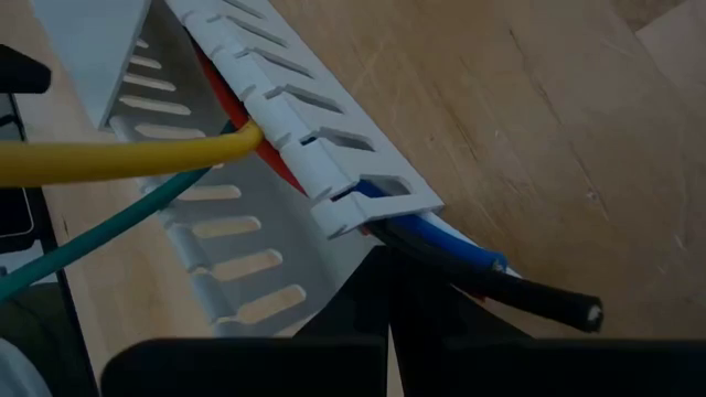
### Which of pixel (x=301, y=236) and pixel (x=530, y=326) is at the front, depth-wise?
Pixel (x=530, y=326).

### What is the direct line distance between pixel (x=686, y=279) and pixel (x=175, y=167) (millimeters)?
About 102 millimetres.

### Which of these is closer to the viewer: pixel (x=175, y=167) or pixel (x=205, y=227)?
Pixel (x=175, y=167).

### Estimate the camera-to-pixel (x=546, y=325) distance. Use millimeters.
About 89 millimetres.

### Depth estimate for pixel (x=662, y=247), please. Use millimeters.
About 75 millimetres.

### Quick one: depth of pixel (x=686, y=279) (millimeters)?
About 73 millimetres.

